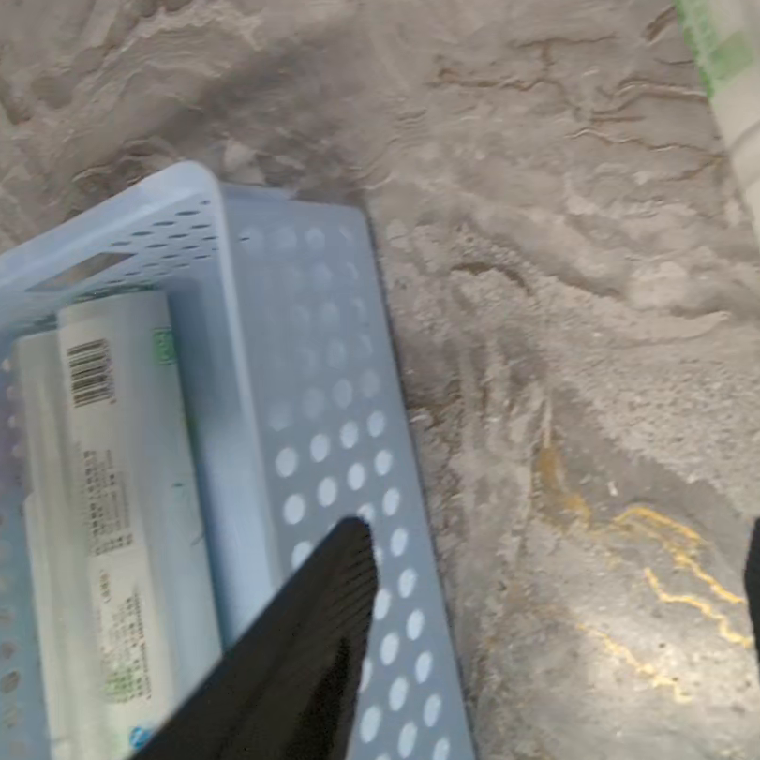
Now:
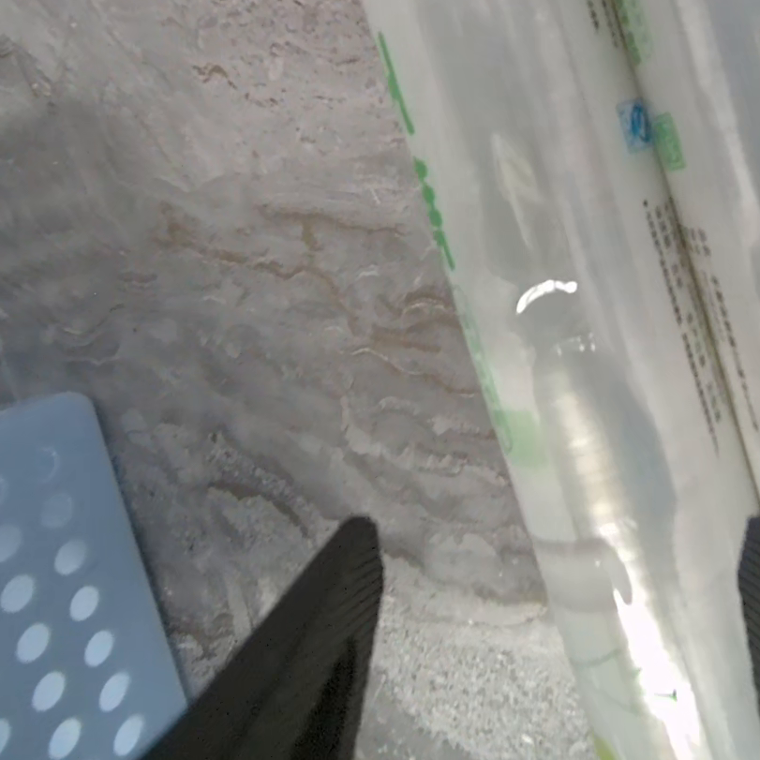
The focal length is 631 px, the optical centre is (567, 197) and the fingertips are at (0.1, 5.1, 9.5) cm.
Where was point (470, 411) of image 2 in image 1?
[666, 161]
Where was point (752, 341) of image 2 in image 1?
out of view
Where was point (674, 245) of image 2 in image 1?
out of view
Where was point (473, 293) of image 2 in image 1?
out of view
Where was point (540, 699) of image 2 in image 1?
[725, 397]
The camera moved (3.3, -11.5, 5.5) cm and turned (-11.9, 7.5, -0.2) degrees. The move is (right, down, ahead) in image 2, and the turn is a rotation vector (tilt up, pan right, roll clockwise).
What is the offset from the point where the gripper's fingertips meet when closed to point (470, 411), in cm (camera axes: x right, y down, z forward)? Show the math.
Match in image 1: (666, 161)
Lens distortion: small
Corrected for the turn = (666, 161) rotated by (11.9, -7.5, 0.2) degrees = (585, 27)
Disparity in y = 27 - 411 = -384 px
Pixels from centre = 27 - 197 = -170 px
Depth = (focal length × move down - pixels from centre × move ahead) / disparity = (631 × (-11.5) - (-170) × 5.5) / (-384) = (-7256.5 - (-935)) / (-384) = -6321.5 / (-384) = 16.5 cm
Right of the camera ≈ -2.5 cm
Down from the camera ≈ 5.2 cm
Offset = (right, down, depth) - fingertips = (-2.5, 5.2, 16.5) - (0.1, 5.1, 9.5) = (-2.6, 0.1, 7.0) cm
Between the fingers? no
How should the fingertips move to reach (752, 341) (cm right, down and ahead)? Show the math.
Match in image 1: out of view, so can't triangulate
Depth by eye ≈ 10.7 cm
Right of the camera ≈ 3.2 cm
Down from the camera ≈ 2.3 cm
Offset = (right, down, depth) - fingertips = (3.2, 2.3, 10.7) - (0.1, 5.1, 9.5) = (3.1, -2.8, 1.2) cm
Between the fingers? no
